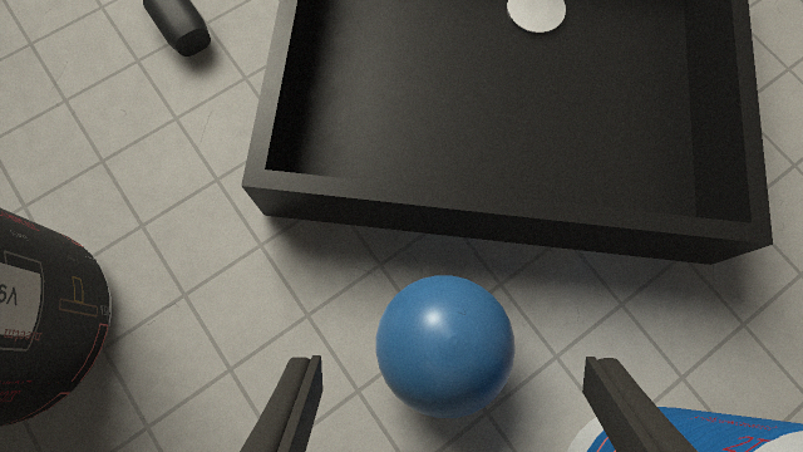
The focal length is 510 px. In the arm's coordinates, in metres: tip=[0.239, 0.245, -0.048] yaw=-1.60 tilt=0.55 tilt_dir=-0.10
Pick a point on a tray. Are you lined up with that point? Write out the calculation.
Tray: at (518, 124)
Going straight down, the gripper lands at: (444, 372)
Error right in the picture: about 0.035 m
Error up in the picture: about 0.094 m
Picture right, in the arm's axes = (cos(yaw), sin(yaw)) = (cos(-1.60), sin(-1.60)) = (-0.029, -1.000)
Picture up, in the arm's axes = (-sin(yaw), cos(yaw)) = (1.000, -0.029)
Move = error right * picture right + error up * picture up = 0.035 * (-0.029, -1.000) + 0.094 * (1.000, -0.029) = (0.093, -0.038) m
Goal = tip + move = (0.239, 0.245) + (0.093, -0.038) = (0.332, 0.207) m
Length of the move = sqrt(0.093^2 + (-0.038)^2) = 0.100 m
Lined up (within 0.02 m)? 0.100 >= 0.02, so no
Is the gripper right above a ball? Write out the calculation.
Ball: at (444, 347)
Going straight down, the gripper lands at: (444, 372)
Error right in the picture: about 0.000 m
Error up in the picture: about 0.007 m
Picture right, in the arm's axes = (cos(yaw), sin(yaw)) = (cos(-1.60), sin(-1.60)) = (-0.029, -1.000)
Picture up, in the arm's axes = (-sin(yaw), cos(yaw)) = (1.000, -0.029)
Move = error right * picture right + error up * picture up = 0.000 * (-0.029, -1.000) + 0.007 * (1.000, -0.029) = (0.007, 0.000) m
Goal = tip + move = (0.239, 0.245) + (0.007, 0.000) = (0.246, 0.245) m
Length of the move = sqrt(0.007^2 + 0.000^2) = 0.007 m
Lined up (within 0.02 m)? 0.007 < 0.02, so yes
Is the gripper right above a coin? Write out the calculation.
Coin: at (536, 15)
Going straight down, the gripper lands at: (444, 372)
Error right in the picture: about 0.045 m
Error up in the picture: about 0.143 m
Picture right, in the arm's axes = (cos(yaw), sin(yaw)) = (cos(-1.60), sin(-1.60)) = (-0.029, -1.000)
Picture up, in the arm's axes = (-sin(yaw), cos(yaw)) = (1.000, -0.029)
Move = error right * picture right + error up * picture up = 0.045 * (-0.029, -1.000) + 0.143 * (1.000, -0.029) = (0.142, -0.049) m
Goal = tip + move = (0.239, 0.245) + (0.142, -0.049) = (0.381, 0.196) m
Length of the move = sqrt(0.142^2 + (-0.049)^2) = 0.150 m
Lined up (within 0.02 m)? 0.150 >= 0.02, so no
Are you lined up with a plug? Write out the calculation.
Plug: at (180, 25)
Going straight down, the gripper lands at: (444, 372)
Error right in the picture: about -0.097 m
Error up in the picture: about 0.127 m
Picture right, in the arm's axes = (cos(yaw), sin(yaw)) = (cos(-1.60), sin(-1.60)) = (-0.029, -1.000)
Picture up, in the arm's axes = (-sin(yaw), cos(yaw)) = (1.000, -0.029)
Move = error right * picture right + error up * picture up = -0.097 * (-0.029, -1.000) + 0.127 * (1.000, -0.029) = (0.130, 0.093) m
Goal = tip + move = (0.239, 0.245) + (0.130, 0.093) = (0.369, 0.338) m
Length of the move = sqrt(0.130^2 + 0.093^2) = 0.160 m
Lined up (within 0.02 m)? 0.160 >= 0.02, so no
